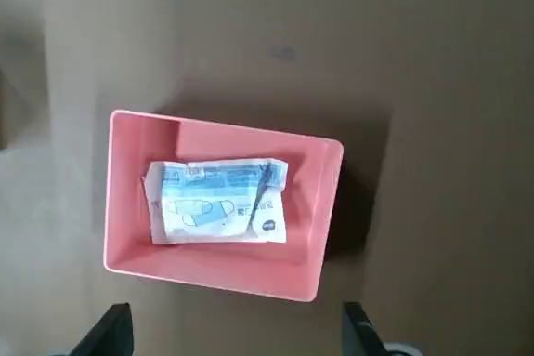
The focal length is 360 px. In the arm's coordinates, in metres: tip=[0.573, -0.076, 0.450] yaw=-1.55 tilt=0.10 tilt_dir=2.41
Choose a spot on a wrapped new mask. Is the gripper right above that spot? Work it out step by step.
Wrapped new mask: pixel (216, 203)
Spot straight below the gripper: (272, 165)
Offset right in the picture: about -0.090 m
Offset up in the picture: about -0.061 m
Picture right, in the arm's axes = (cos(yaw), sin(yaw)) = (cos(-1.55), sin(-1.55)) = (0.021, -1.000)
Picture up, in the arm's axes = (-sin(yaw), cos(yaw)) = (1.000, 0.021)
Move = offset right * picture right + offset up * picture up = -0.090 * (0.021, -1.000) + (-0.061) * (1.000, 0.021) = (-0.063, 0.089) m
New position = tip + move = (0.573, -0.076) + (-0.063, 0.089) = (0.510, 0.013) m
Distance to move = sqrt((-0.063)^2 + 0.089^2) = 0.109 m
Lined up (within 0.02 m)? 0.109 >= 0.02, so no
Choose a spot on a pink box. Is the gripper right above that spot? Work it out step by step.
Pink box: pixel (213, 276)
Spot straight below the gripper: (272, 165)
Offset right in the picture: about -0.089 m
Offset up in the picture: about -0.166 m
Picture right, in the arm's axes = (cos(yaw), sin(yaw)) = (cos(-1.55), sin(-1.55)) = (0.021, -1.000)
Picture up, in the arm's axes = (-sin(yaw), cos(yaw)) = (1.000, 0.021)
Move = offset right * picture right + offset up * picture up = -0.089 * (0.021, -1.000) + (-0.166) * (1.000, 0.021) = (-0.168, 0.086) m
New position = tip + move = (0.573, -0.076) + (-0.168, 0.086) = (0.405, 0.010) m
Distance to move = sqrt((-0.168)^2 + 0.086^2) = 0.189 m
Lined up (within 0.02 m)? 0.189 >= 0.02, so no
